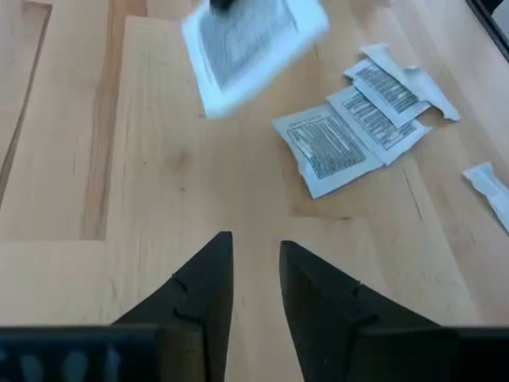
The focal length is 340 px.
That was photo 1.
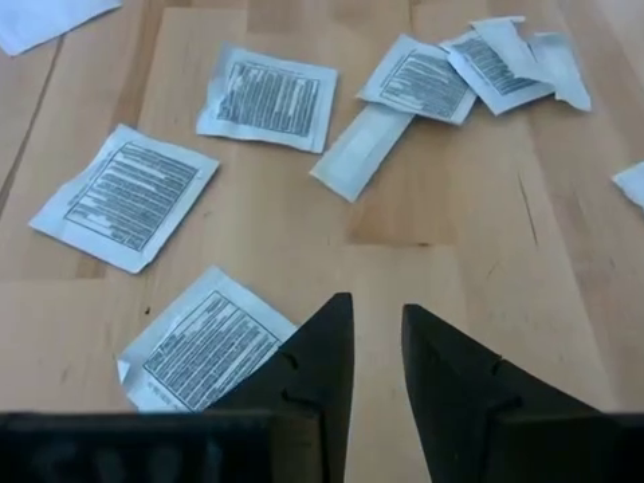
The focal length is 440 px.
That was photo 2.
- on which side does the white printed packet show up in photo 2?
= left
